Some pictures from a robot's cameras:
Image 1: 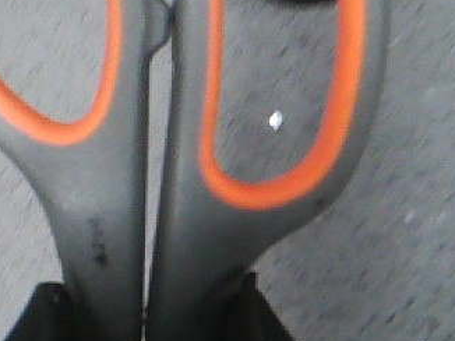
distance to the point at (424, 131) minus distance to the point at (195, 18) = 9 inches
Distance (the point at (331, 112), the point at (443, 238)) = 9 inches
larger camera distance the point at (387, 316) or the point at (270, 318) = The point at (387, 316)
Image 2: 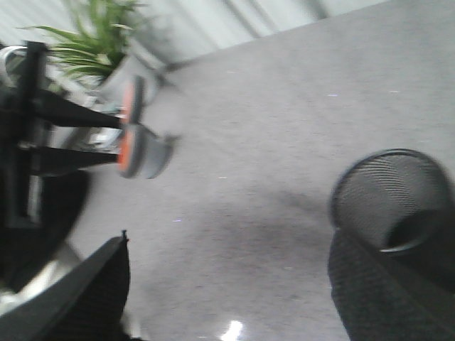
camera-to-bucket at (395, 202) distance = 13 inches
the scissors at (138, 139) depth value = 12 inches
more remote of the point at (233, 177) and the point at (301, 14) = The point at (301, 14)
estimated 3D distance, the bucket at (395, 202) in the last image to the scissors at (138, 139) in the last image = 10 inches
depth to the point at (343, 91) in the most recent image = 20 inches
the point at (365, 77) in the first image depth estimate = 4 inches
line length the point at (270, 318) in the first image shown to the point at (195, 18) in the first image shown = 2 inches
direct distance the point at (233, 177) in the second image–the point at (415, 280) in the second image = 19 inches
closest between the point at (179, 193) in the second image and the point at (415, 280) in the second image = The point at (415, 280) in the second image
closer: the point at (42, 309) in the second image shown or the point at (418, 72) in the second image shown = The point at (42, 309) in the second image shown
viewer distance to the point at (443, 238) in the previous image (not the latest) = 13 inches
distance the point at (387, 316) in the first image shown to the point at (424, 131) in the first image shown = 3 inches
